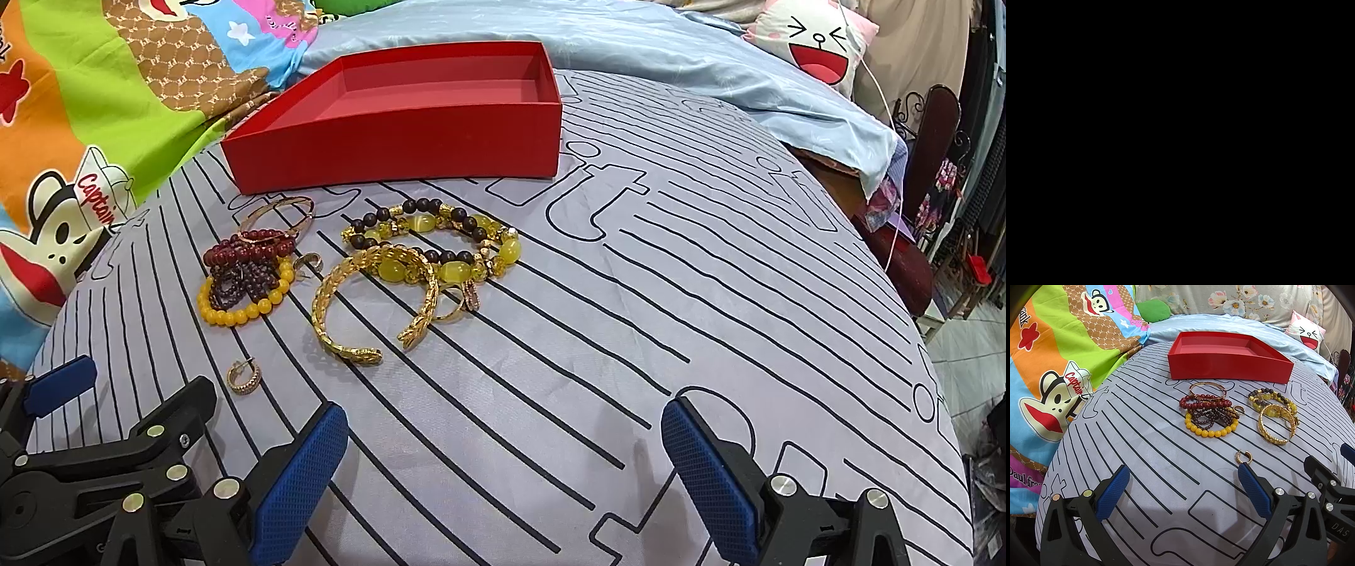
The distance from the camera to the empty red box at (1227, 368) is 19.8 cm.
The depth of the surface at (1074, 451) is 14.2 cm.
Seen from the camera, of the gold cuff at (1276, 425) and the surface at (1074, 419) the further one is the surface at (1074, 419).
